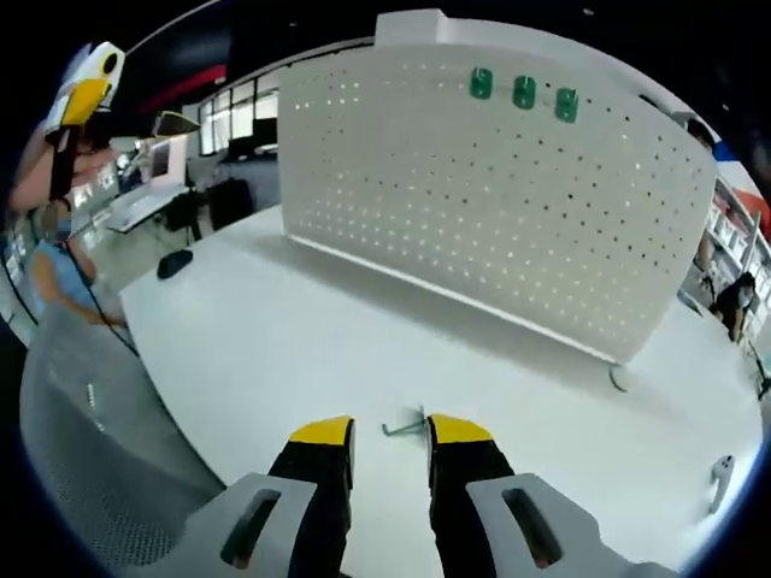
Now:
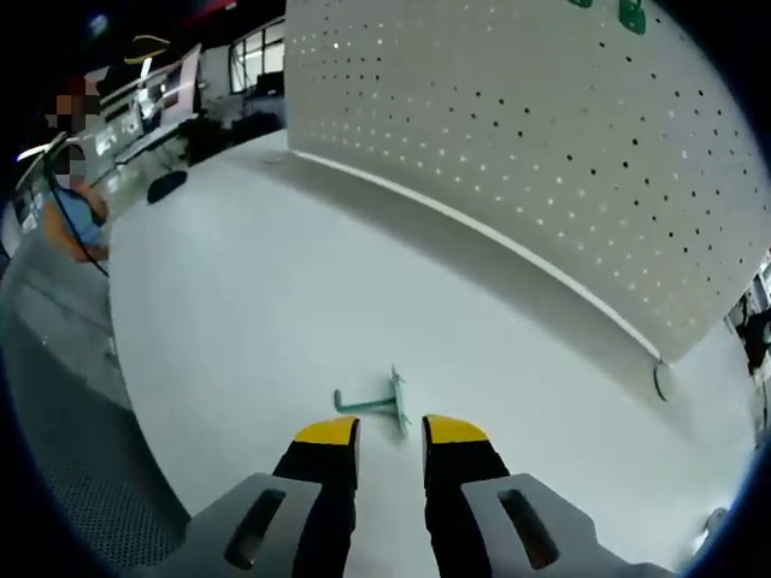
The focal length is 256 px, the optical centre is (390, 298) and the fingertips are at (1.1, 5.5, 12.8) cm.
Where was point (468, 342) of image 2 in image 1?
[458, 380]
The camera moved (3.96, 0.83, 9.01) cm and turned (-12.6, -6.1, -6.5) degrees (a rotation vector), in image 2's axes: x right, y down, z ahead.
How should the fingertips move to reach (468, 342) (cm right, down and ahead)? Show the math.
Same point in image 1: (458, 380)
Lens distortion: too large to triangulate
Depth by eye: about 18.6 cm
Right of the camera: about 5.9 cm
Down from the camera: about 3.3 cm
Offset = (right, down, depth) - fingertips = (5.9, 3.3, 18.6) - (1.1, 5.5, 12.8) = (4.8, -2.2, 5.8) cm
If I closed now, would that point be between the fingertips? no
